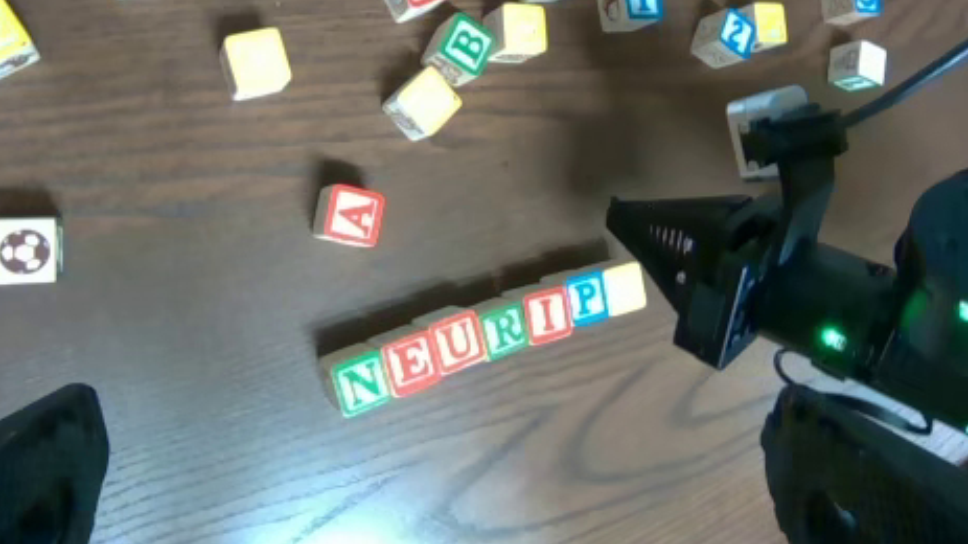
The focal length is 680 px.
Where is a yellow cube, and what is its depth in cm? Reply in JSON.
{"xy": [254, 59], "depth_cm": 36.5}
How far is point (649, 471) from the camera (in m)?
0.475
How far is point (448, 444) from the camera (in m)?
0.421
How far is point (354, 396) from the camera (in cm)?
37.0
